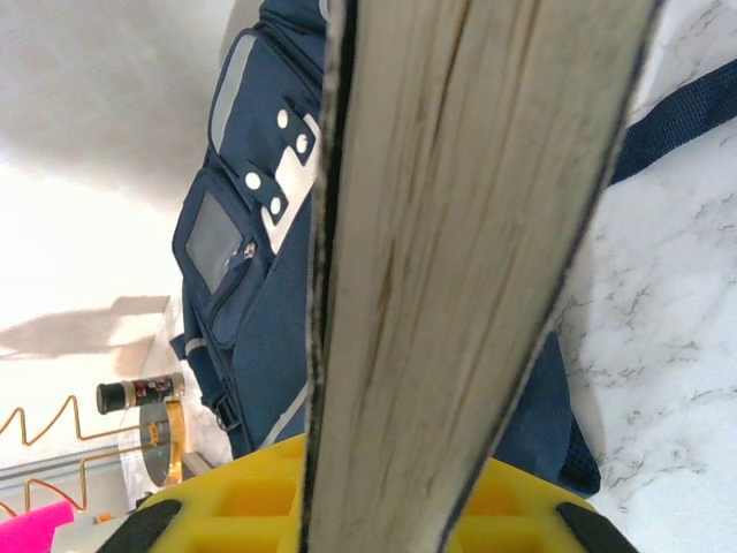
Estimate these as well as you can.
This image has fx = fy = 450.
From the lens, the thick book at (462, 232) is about 5.3 cm away.
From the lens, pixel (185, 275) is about 47.5 cm away.
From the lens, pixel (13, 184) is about 45.1 cm away.
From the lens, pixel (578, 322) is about 23.6 cm away.
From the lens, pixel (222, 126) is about 41.9 cm away.
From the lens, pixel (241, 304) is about 39.5 cm away.
